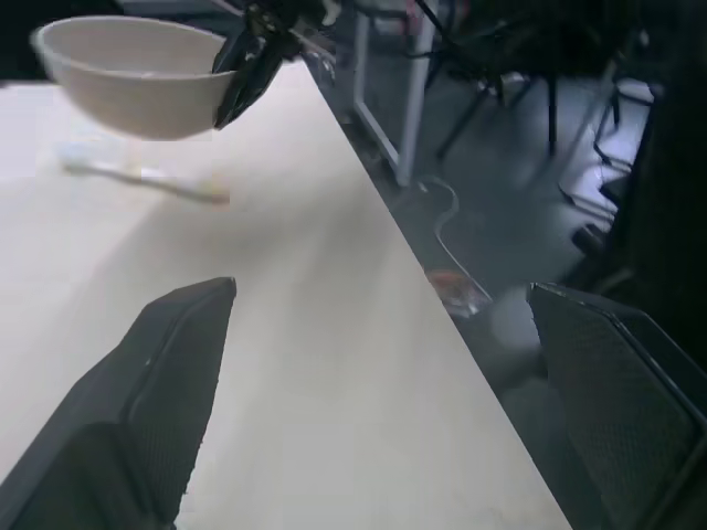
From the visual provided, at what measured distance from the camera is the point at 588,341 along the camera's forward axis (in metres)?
0.079

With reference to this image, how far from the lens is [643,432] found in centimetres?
6.5

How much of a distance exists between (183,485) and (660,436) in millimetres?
74

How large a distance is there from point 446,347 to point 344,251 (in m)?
0.123

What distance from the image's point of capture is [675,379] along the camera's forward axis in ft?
0.204

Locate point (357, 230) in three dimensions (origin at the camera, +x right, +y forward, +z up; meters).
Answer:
(0.004, 0.399, 0.033)

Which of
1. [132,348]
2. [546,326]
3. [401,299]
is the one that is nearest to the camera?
[132,348]

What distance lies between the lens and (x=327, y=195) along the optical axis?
0.436 meters

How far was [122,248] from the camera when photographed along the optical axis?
0.368 meters

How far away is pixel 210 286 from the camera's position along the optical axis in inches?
3.47

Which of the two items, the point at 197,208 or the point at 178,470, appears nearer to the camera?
the point at 178,470

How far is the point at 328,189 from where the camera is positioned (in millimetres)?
444

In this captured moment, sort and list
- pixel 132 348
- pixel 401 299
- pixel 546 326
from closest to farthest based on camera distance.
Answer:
pixel 132 348
pixel 546 326
pixel 401 299

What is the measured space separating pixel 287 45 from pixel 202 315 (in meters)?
0.299

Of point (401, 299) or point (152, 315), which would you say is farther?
point (401, 299)

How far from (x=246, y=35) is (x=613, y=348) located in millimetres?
325

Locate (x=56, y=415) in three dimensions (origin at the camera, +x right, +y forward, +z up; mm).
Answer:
(-40, 58, -20)

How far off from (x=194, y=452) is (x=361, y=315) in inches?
10.02

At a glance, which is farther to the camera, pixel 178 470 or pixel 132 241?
pixel 132 241

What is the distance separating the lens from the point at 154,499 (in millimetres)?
63

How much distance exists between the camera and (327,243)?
384 millimetres

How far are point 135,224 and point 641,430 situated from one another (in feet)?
1.344

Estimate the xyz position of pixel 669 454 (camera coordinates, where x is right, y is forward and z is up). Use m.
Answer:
(0.044, 0.060, -0.026)
